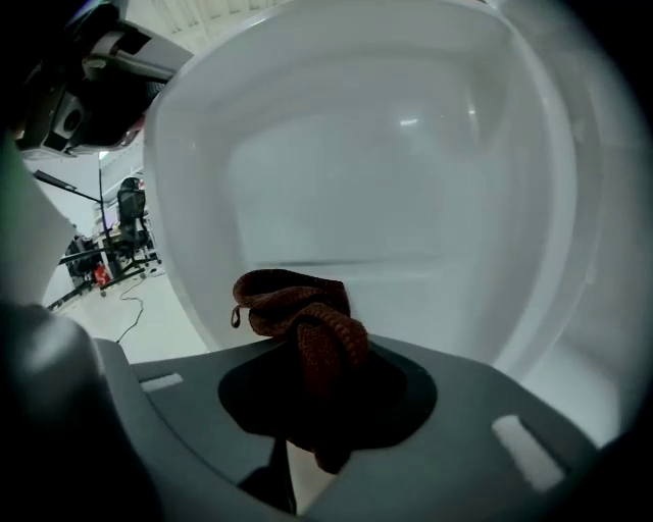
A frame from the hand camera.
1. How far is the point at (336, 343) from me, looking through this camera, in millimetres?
75 mm from the camera.
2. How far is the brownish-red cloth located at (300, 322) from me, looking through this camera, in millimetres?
91 mm from the camera.
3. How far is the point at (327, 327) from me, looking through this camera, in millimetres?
82 mm from the camera.
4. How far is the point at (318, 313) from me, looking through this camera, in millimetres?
88 mm from the camera.
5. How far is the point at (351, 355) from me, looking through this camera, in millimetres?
67 mm from the camera.
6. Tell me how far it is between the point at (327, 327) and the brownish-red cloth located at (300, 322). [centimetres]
Roughly 1.9 cm in a straight line.
